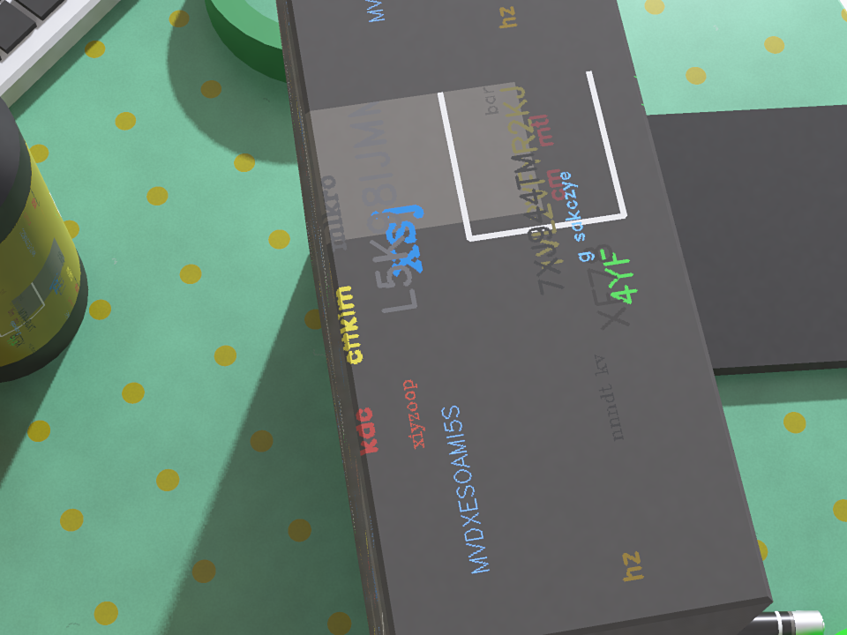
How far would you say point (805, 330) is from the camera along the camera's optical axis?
1.761 feet

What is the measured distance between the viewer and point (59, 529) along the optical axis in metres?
0.51

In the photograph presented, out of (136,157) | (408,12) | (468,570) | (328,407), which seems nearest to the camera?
(468,570)

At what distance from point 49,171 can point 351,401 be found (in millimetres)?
371

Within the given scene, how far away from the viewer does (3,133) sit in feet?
1.46

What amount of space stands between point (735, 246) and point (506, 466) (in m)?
0.35

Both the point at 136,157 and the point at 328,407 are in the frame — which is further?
the point at 136,157

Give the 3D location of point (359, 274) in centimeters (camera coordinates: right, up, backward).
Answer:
(-1.0, 0.7, -23.0)

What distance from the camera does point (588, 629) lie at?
0.21m

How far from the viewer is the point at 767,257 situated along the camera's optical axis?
0.55 meters

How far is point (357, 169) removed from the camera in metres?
0.24

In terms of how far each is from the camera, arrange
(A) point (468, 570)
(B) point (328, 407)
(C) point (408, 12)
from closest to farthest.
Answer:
(A) point (468, 570) < (C) point (408, 12) < (B) point (328, 407)

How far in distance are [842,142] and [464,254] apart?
372 mm

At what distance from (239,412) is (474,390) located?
31.7 cm

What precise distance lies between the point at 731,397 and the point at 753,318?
2.9 cm

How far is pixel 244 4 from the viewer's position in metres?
0.57

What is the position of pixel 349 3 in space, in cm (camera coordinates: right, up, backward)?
(-1.2, 5.2, -24.8)

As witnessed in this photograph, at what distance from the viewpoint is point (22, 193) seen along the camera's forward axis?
1.492 ft

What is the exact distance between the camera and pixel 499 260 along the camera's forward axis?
23.1 centimetres

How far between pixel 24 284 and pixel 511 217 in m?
0.29

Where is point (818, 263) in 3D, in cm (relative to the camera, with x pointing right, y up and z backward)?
(14.4, 2.0, -54.7)

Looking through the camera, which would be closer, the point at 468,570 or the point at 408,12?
the point at 468,570
